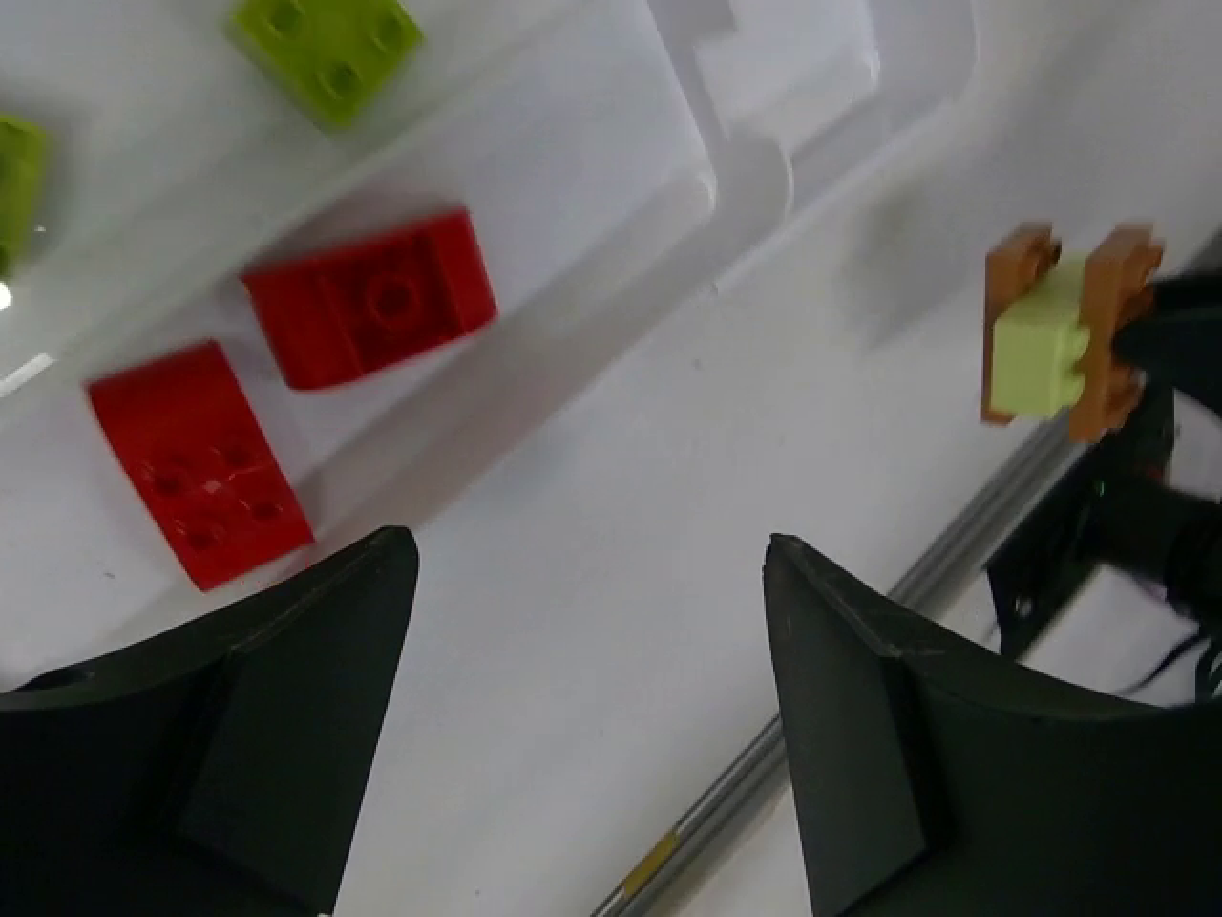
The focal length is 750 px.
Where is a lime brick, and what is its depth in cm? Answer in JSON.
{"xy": [1041, 339], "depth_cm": 22.7}
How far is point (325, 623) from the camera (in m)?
0.106
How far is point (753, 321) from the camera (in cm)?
29.5
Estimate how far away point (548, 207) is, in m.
0.231
